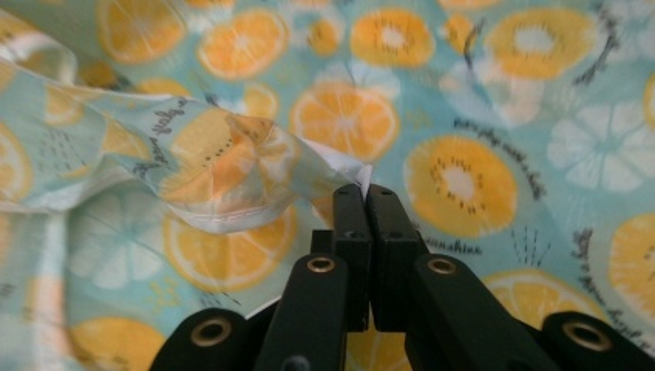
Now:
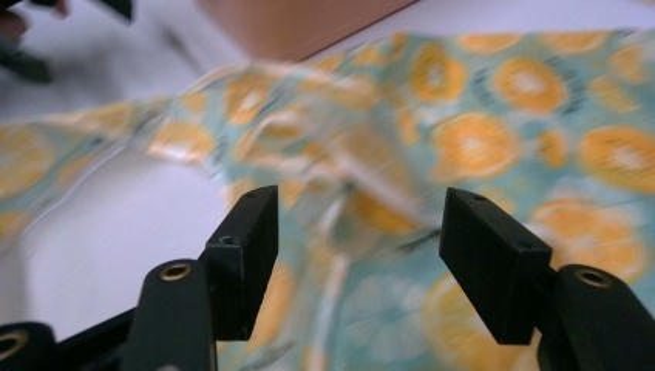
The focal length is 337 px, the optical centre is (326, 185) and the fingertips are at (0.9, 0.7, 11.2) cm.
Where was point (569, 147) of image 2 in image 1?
[342, 33]
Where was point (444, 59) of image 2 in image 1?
out of view
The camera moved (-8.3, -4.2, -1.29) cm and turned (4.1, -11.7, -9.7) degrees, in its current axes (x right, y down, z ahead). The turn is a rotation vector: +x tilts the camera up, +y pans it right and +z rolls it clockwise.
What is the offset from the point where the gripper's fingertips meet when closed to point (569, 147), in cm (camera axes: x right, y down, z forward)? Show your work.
Match in image 1: (342, 33)
Lens distortion: small
With the camera's turn undone = (342, 33) rotated by (-4.1, 11.7, 9.7) degrees = (435, 67)
Parallax in x = 435 - 569 = -134 px
Pixels from centre = 435 - 326 = 109 px
Depth = (focal length * move right - pixels from centre * move ahead) / parallax = (337 * (-8.3) - 109 * (-1.29)) / (-134) = (-2797.1 - (-140.61)) / (-134) = -2656.49 / (-134) = 19.8 cm
Right of the camera: about 14.4 cm
Down from the camera: about -2.2 cm
Offset = (right, down, depth) - fingertips = (14.4, -2.2, 19.8) - (0.9, 0.7, 11.2) = (13.5, -2.9, 8.6) cm
Would the fingertips close on that exact spot? no
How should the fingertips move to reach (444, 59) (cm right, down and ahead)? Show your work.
Match in image 1: out of view, so can't triangulate
Estimated depth: about 24.4 cm
Right of the camera = (x - centre x) * depth / focal length = (444 - 326) * 24.4 / 337 = 8.5 cm
Down from the camera = (y - centre y) * depth / focal length = (59 - 185) * 24.4 / 337 = -9.1 cm
Offset = (right, down, depth) - fingertips = (8.5, -9.1, 24.4) - (0.9, 0.7, 11.2) = (7.6, -9.8, 13.2) cm
Would the fingertips close on that exact spot? no
